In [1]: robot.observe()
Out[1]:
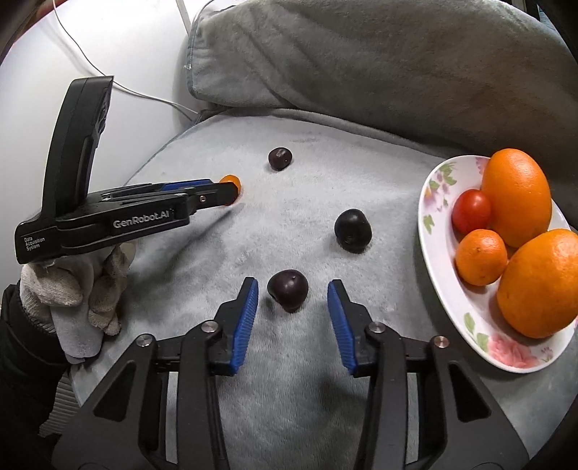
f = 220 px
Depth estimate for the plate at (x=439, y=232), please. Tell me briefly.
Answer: It's roughly 12.1 centimetres from the lens.
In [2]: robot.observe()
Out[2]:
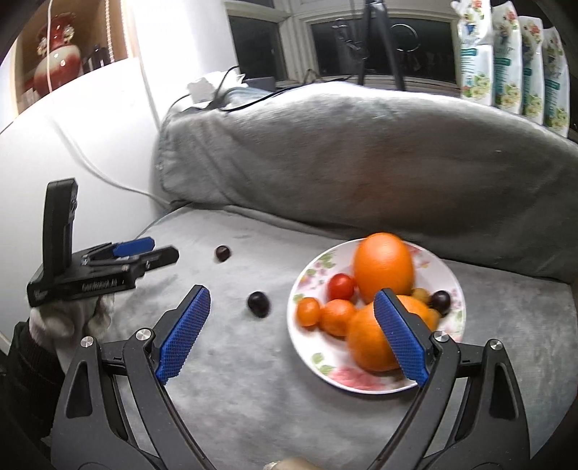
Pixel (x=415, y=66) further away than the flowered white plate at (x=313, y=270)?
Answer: yes
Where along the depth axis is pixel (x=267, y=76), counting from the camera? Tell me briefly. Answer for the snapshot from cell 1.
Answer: Around 26.2 centimetres.
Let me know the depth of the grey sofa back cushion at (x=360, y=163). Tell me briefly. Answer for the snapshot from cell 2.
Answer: 22.5 centimetres, roughly.
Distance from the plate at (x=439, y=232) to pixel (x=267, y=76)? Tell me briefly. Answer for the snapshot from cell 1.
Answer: roughly 28.9 centimetres
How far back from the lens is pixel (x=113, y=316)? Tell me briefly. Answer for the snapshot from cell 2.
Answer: Estimated at 24.9 centimetres.
